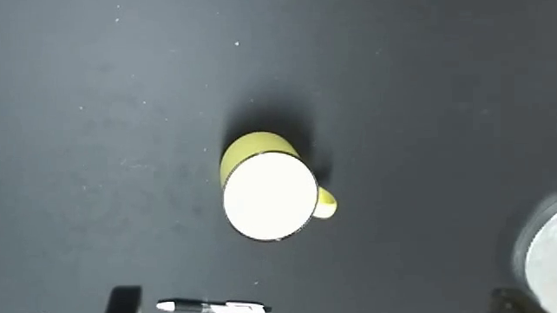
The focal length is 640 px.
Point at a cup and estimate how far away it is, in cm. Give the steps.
Pixel: (274, 196)
Endpoints: (230, 145), (297, 230)
Size in pixels = √((297 − 230)² + (230 − 145)²) = 108 px
True size ≈ 11.2 cm
Distance = focal length × true size ÷ size in pixels = 640 × 11.2 ÷ 108 = 66.4 cm
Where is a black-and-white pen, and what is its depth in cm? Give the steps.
Pixel: (235, 309)
Endpoints: (156, 304), (267, 310)
Size in pixels = √((267 − 156)² + (310 − 304)²) = 111 px
True size ≈ 13.6 cm
Distance = focal length × true size ÷ size in pixels = 640 × 13.6 ÷ 111 = 78.4 cm
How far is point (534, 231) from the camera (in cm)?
74.7
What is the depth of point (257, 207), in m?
0.625
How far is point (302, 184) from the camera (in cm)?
61.7
